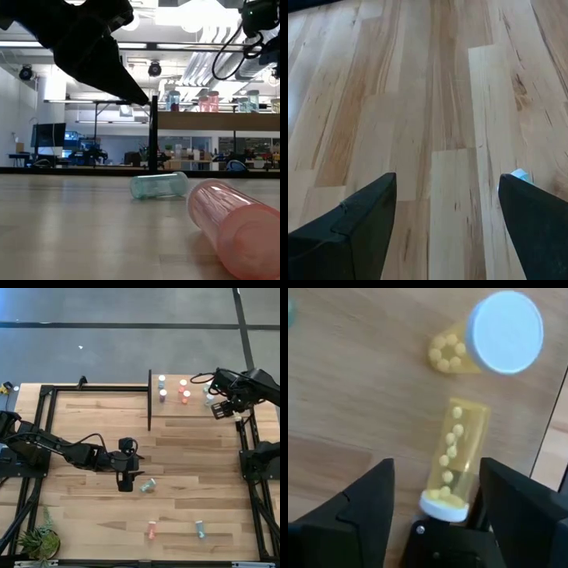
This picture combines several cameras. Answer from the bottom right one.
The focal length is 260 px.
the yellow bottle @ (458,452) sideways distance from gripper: right 1.3 cm
